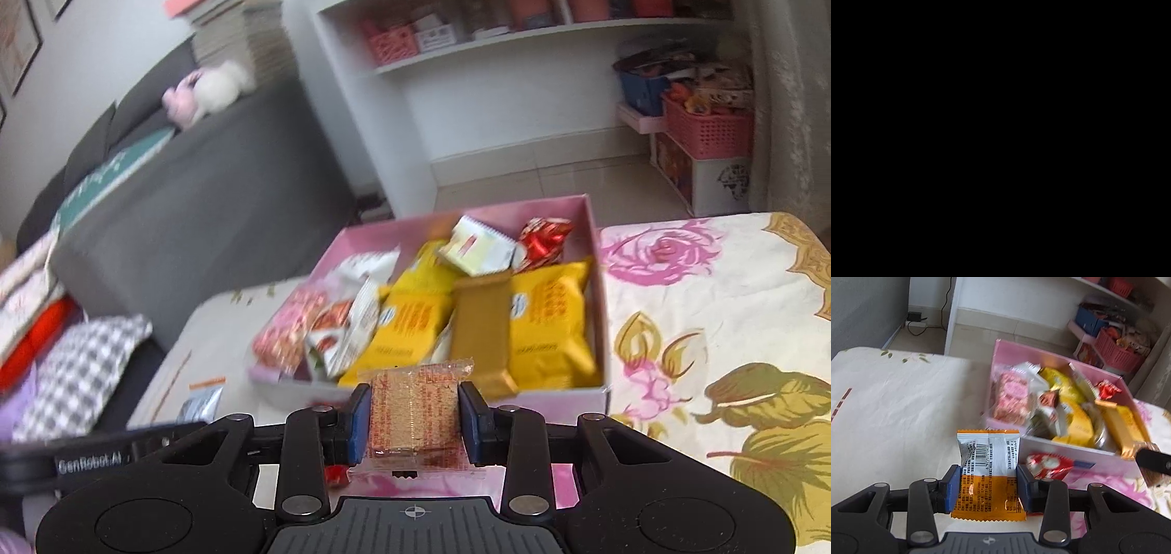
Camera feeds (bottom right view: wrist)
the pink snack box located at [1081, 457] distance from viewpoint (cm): 24.9
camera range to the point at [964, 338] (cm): 106.1
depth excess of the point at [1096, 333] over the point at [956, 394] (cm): 69.9
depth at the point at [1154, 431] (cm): 39.3
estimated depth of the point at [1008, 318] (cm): 114.8
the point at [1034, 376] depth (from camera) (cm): 29.3
